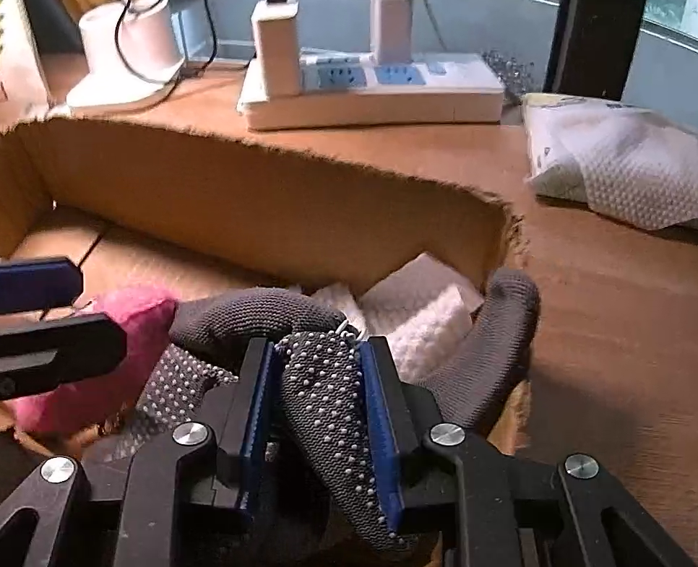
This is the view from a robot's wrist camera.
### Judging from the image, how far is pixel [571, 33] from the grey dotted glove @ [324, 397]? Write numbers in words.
fifteen inches

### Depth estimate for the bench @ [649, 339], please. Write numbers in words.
seven inches

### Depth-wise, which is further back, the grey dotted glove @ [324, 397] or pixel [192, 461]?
the grey dotted glove @ [324, 397]

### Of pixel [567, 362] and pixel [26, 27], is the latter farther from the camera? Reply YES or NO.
YES

